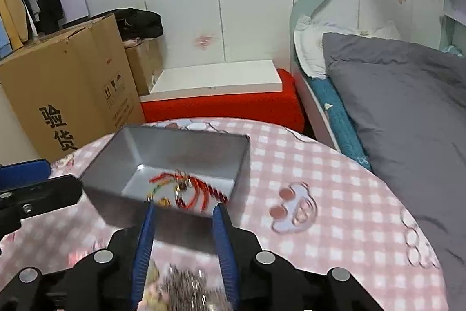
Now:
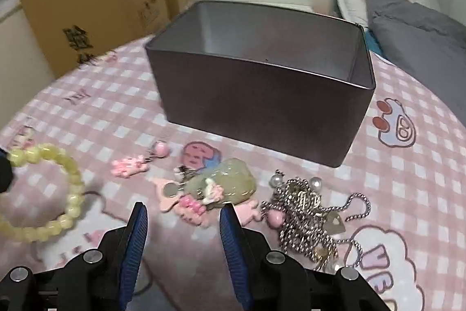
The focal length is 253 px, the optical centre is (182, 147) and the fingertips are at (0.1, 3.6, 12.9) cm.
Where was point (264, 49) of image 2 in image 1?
[181, 160]
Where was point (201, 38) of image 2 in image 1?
[130, 155]
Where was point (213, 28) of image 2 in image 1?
[139, 147]
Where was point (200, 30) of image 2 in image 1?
[128, 149]
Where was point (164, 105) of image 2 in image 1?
[99, 215]
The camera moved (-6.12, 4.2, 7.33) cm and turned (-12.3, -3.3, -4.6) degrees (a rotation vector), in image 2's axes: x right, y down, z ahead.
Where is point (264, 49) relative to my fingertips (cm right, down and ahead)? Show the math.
Same point in image 1: (181, 160)
Lens distortion: too large to triangulate
Depth by eye ≈ 20.6 cm
Right of the camera ≈ 7.4 cm
Down from the camera ≈ -8.7 cm
From the fingertips = (right, down, depth) - fingertips = (7.4, -8.7, 20.6) - (0.1, 3.6, 12.9) = (7.3, -12.3, 7.7) cm
If I closed now, would that point be between the fingertips? no
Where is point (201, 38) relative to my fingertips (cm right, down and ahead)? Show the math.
Same point in image 1: (130, 155)
Lens distortion: too large to triangulate
Depth by eye ≈ 22.1 cm
Right of the camera ≈ 1.8 cm
Down from the camera ≈ -10.2 cm
From the fingertips = (right, down, depth) - fingertips = (1.8, -10.2, 22.1) - (0.1, 3.6, 12.9) = (1.7, -13.8, 9.2) cm
If I closed now, would that point be between the fingertips? no
